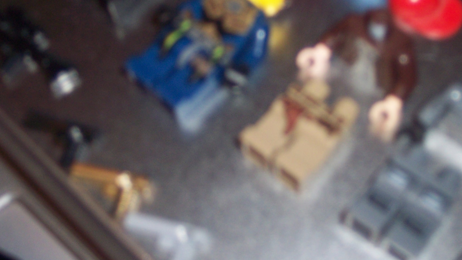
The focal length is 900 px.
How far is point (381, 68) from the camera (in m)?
0.192
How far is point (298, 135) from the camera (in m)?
0.191
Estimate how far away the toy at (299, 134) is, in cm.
19.5
